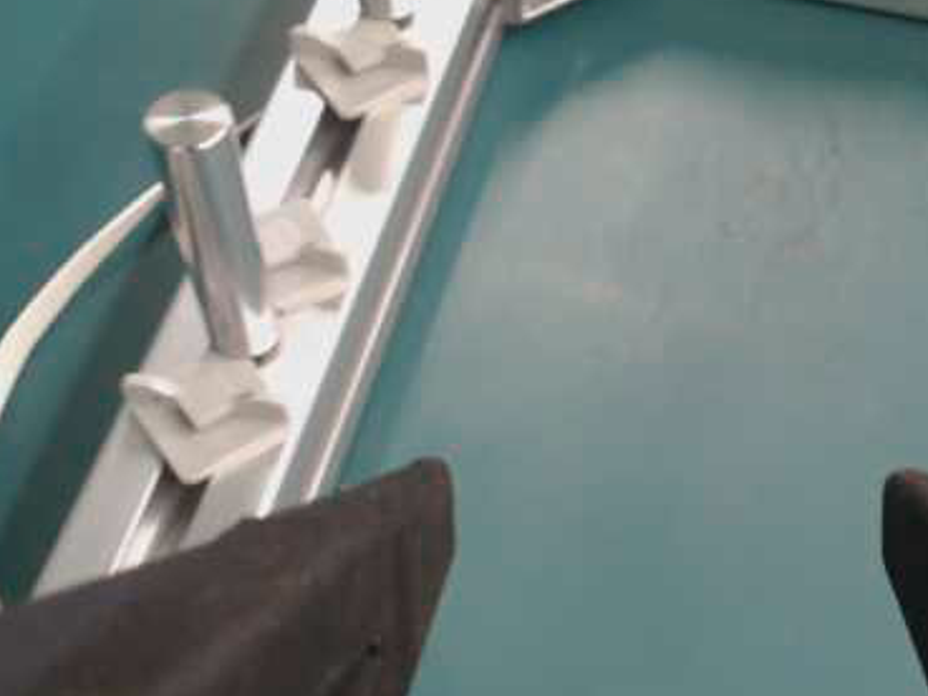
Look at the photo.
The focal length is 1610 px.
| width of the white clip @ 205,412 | 20 millimeters |
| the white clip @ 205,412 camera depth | 254 millimeters |
